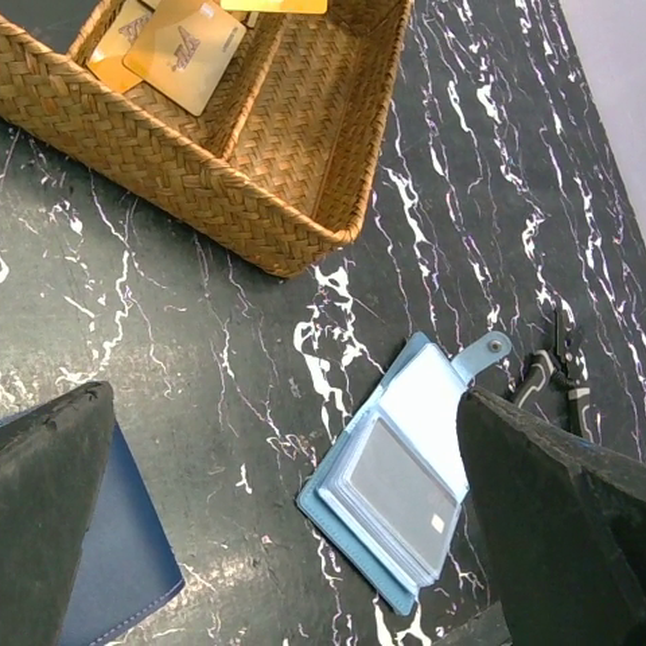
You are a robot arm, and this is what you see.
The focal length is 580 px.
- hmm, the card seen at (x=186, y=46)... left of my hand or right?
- left
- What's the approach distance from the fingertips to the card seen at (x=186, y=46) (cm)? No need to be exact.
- 29 centimeters
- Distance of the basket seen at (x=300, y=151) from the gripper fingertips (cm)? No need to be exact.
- 30 centimeters
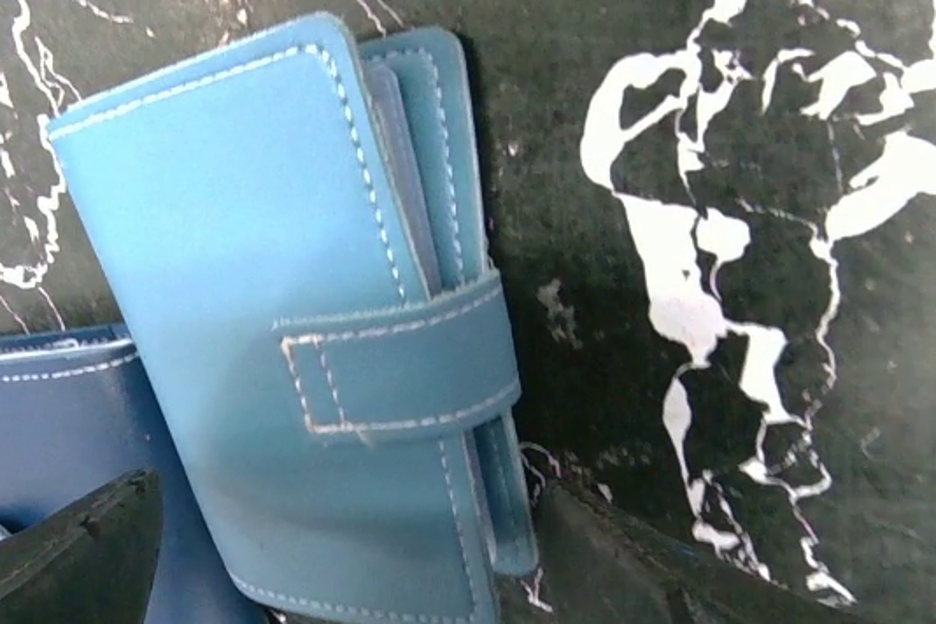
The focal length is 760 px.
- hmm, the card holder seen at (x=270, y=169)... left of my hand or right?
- left
